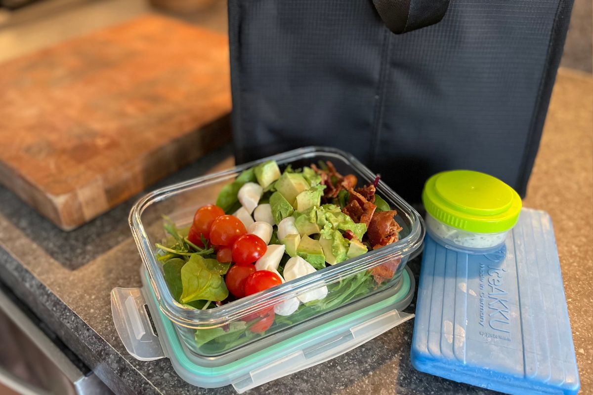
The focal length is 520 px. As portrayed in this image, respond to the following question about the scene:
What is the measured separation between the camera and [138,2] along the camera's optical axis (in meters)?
2.13

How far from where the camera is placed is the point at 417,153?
0.73 meters

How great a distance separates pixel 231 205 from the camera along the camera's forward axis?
665mm

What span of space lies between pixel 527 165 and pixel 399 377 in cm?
37

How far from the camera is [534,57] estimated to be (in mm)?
638

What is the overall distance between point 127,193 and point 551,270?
0.59m

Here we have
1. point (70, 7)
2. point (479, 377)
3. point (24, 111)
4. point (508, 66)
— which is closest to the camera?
point (479, 377)

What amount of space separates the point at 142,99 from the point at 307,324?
1.88 feet

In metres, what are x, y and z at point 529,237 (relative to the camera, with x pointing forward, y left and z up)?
(0.66, -0.30, -0.05)

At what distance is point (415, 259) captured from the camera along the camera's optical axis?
0.68m

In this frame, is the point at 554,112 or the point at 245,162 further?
the point at 554,112

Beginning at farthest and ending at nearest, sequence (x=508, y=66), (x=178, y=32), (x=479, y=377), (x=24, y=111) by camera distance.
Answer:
1. (x=178, y=32)
2. (x=24, y=111)
3. (x=508, y=66)
4. (x=479, y=377)

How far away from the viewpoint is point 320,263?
0.55 meters

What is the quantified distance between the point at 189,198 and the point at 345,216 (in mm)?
291

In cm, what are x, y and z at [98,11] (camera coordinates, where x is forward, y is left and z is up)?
(212, 81, 77)

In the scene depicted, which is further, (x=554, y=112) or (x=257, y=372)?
(x=554, y=112)

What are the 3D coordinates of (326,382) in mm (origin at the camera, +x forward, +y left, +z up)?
(539, -31, -193)

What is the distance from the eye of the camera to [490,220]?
598mm

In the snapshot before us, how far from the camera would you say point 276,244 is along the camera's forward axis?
1.88 feet

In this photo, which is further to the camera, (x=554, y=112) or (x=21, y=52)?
(x=21, y=52)

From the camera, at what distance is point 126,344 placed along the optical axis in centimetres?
56

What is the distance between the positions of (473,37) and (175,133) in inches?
18.5

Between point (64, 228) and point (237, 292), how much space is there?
34 centimetres
